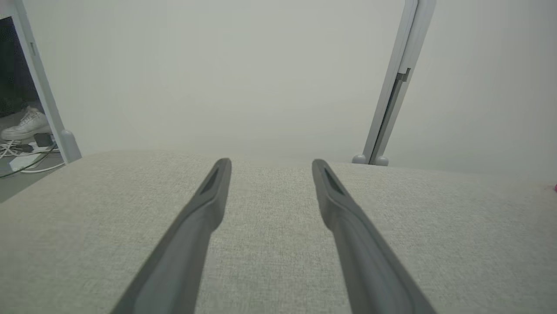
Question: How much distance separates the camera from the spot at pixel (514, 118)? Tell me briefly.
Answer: About 589 mm.

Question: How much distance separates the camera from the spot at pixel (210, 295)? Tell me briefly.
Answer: About 163 mm.

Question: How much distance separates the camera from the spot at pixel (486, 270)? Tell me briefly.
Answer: About 191 mm.

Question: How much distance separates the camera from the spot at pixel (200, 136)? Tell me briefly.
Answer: About 684 mm.

